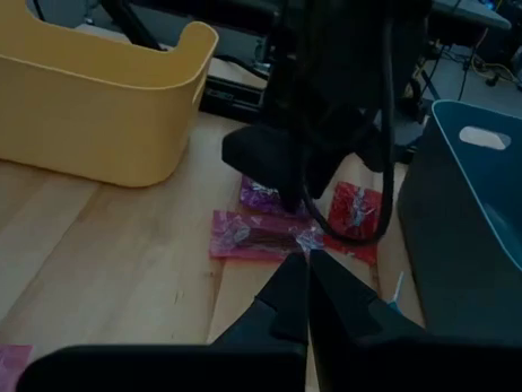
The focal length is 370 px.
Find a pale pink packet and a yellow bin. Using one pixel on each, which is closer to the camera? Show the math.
Pale pink packet: pixel (251, 236), depth ≈ 34.6 cm
Yellow bin: pixel (29, 92), depth ≈ 28.1 cm
Depths: 28.1 < 34.6
Closer to the camera: yellow bin
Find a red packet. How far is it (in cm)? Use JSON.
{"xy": [354, 215], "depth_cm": 39.9}
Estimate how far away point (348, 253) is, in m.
0.36
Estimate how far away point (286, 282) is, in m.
0.08
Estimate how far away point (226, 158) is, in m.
0.29
